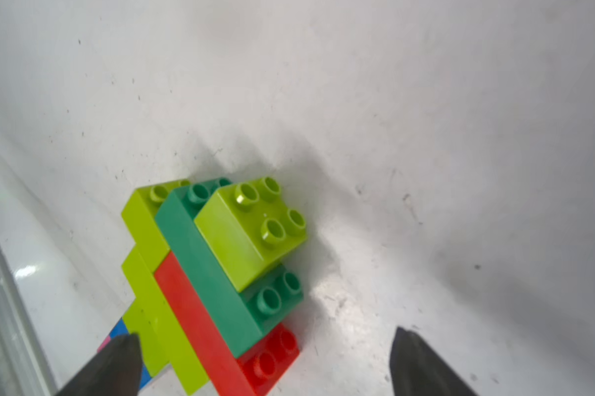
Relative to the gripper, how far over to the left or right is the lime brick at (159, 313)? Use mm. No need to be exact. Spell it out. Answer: left forty-eight millimetres
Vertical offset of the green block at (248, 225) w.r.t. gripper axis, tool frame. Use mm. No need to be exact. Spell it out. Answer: up fifteen millimetres
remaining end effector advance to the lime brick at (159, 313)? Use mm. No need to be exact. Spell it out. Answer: forty-three millimetres
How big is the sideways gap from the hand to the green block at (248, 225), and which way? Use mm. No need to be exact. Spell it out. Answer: left six millimetres
